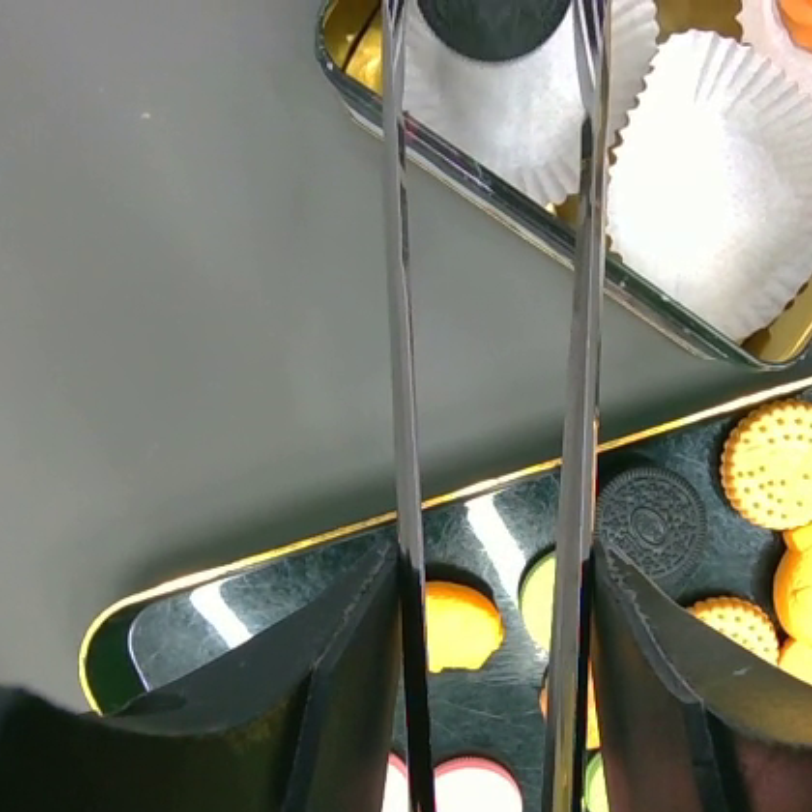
- Would a gripper moving from the empty cup seen at column 722, row 184 to the white cup seen at column 538, row 116 need to go rightward in the frame?
- No
- Is it wrong to say the empty cup seen at column 722, row 184 isn't to the left of the white cup seen at column 538, row 116?
- No
